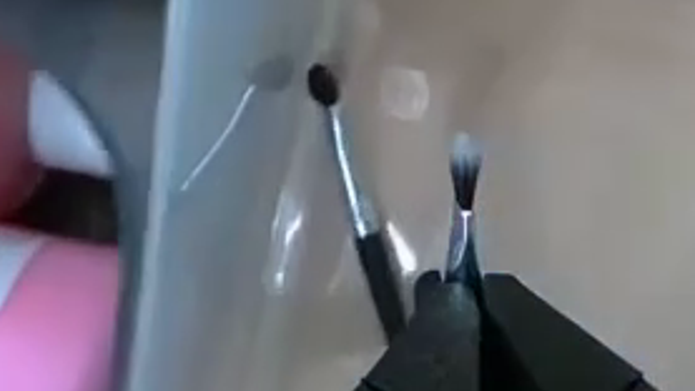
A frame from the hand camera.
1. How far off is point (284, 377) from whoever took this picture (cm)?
Approx. 20.3 cm
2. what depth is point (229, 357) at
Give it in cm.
Approx. 20.0 cm
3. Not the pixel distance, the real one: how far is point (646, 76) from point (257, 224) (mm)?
Approx. 88 mm
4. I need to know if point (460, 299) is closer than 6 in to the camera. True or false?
True
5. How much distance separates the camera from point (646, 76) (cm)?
Approx. 16.0 cm
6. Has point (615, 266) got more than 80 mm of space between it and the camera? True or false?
True
